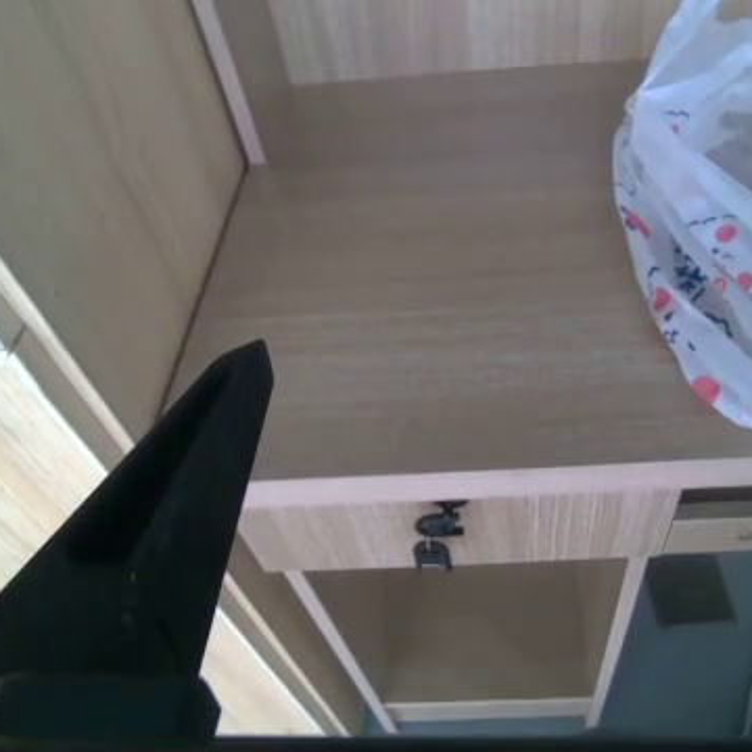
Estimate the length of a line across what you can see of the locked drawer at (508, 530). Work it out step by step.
Physical size ≈ 27.8 cm
Opposite edges: (248, 542), (669, 523)
Size in pixels = √((669 − 248)² + (542 − 523)²) = 421 px
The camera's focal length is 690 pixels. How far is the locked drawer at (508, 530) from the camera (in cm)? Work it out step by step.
Distance = focal length × physical size / size in pixels = 690 × 27.8 / 421 = 45.6 cm
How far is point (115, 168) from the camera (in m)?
0.37
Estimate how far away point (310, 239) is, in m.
0.50
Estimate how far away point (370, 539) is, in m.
0.45
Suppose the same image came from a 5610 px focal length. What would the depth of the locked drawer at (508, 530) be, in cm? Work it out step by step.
Distance = focal length × physical size / size in pixels = 5610 × 27.8 / 421 = 370.4 cm
